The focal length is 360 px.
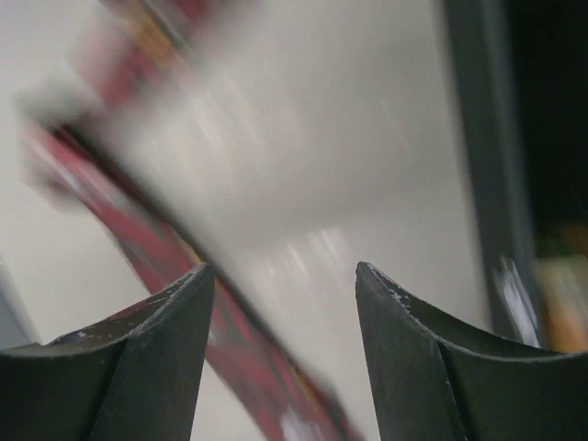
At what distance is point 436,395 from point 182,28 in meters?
0.29

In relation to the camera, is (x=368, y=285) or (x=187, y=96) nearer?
(x=368, y=285)

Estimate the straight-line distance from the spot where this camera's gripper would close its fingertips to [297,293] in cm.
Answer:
16.7

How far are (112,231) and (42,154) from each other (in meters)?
0.08

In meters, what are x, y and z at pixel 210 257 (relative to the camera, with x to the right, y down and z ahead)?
(-0.071, 0.029, 0.309)

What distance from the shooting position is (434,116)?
0.27m

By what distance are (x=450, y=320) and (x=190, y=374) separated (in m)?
0.08

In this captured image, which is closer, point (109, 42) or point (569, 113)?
point (569, 113)

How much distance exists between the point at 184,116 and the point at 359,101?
0.14m

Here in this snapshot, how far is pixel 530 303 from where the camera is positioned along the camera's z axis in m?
0.23

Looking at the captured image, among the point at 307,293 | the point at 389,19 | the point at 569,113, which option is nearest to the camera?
the point at 569,113

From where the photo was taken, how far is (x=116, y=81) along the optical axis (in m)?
0.28

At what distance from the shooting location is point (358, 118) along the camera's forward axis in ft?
0.90

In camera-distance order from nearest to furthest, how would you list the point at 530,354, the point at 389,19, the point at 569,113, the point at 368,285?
1. the point at 530,354
2. the point at 368,285
3. the point at 569,113
4. the point at 389,19

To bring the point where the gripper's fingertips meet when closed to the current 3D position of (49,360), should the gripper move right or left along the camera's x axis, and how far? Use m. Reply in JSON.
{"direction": "left", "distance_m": 0.029}

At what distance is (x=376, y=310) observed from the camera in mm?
116

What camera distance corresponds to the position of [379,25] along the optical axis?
0.848 ft

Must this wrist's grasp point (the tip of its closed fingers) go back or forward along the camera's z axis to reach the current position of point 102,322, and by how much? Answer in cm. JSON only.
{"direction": "back", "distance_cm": 6.2}

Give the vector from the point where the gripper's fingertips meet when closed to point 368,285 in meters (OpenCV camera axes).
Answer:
(0.030, 0.001, -0.023)

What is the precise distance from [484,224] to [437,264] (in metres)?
0.05

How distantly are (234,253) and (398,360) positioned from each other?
8.93 inches

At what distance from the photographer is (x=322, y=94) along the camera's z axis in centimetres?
27.2

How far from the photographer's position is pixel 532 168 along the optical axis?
0.771 feet

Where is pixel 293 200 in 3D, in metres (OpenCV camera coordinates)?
(0.000, -0.018, 0.292)

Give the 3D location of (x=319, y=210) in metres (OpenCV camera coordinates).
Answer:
(0.021, -0.010, 0.293)

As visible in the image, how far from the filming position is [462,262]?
295 millimetres

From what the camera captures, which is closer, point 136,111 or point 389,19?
point 389,19
